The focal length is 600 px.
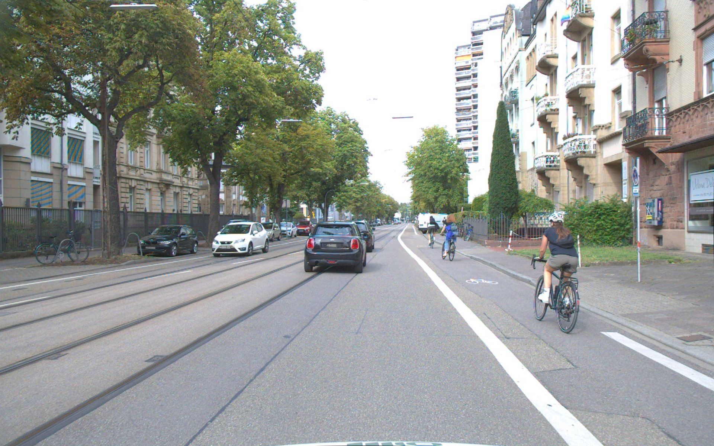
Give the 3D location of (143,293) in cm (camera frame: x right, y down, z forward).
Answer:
(-455, 145, 1243)

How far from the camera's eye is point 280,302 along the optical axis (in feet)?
35.4

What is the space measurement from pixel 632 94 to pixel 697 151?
669cm

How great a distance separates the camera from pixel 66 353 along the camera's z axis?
683cm

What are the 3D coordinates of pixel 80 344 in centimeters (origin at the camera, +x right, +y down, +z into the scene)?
(-342, 145, 729)

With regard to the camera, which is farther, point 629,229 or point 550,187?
point 550,187

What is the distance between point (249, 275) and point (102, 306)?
6.11 meters

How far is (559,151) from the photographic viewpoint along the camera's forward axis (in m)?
38.9

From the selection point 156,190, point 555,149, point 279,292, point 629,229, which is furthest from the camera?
point 156,190

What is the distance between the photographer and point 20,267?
68.1 ft

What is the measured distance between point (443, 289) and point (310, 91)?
84.8ft

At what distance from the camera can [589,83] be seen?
31.3 m

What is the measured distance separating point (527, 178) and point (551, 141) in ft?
33.2

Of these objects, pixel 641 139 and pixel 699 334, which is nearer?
pixel 699 334

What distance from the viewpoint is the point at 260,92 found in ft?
103

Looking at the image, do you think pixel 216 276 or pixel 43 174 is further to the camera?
pixel 43 174

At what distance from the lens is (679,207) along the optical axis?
73.4 feet

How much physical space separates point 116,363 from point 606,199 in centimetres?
2445

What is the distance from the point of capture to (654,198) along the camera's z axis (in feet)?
78.2

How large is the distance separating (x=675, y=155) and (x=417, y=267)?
37.3 feet

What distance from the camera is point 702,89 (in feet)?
68.1

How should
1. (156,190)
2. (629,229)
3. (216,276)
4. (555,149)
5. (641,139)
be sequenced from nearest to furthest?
(216,276) < (641,139) < (629,229) < (555,149) < (156,190)

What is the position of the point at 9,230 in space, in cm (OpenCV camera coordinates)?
(-1426, 44, 2424)
